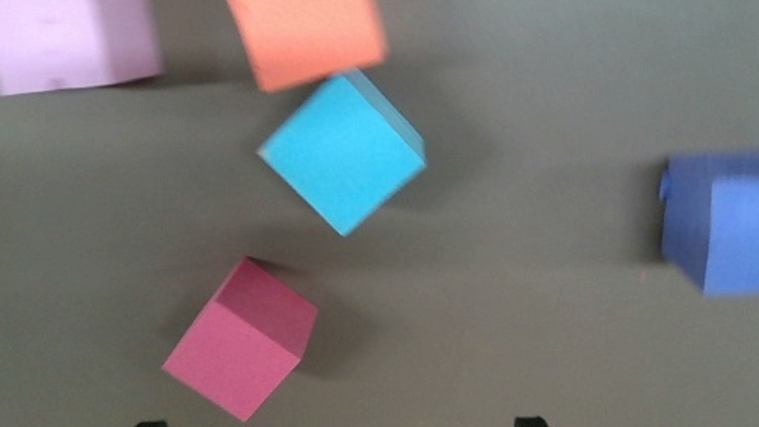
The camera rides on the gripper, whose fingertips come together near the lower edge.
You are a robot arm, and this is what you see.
Input: Along the approach direction, how far is the purple block at (62, 18) past the fingertips? Answer in centimeters. Tell me briefly.
Output: Roughly 13.3 centimetres.
Input: gripper pushed 7 centimetres where it points... still short of the reddish-pink cube at (246, 340)?
Output: yes
Input: Horizontal alignment with the reddish-pink cube at (246, 340) requires moving which way, left or right? Tell me briefly.
Output: Should be left.
Input: which way in the cam pic up or down so the jaws face the purple block at (62, 18)
Use a full sentence.
Output: It has to go up to point at the purple block at (62, 18).
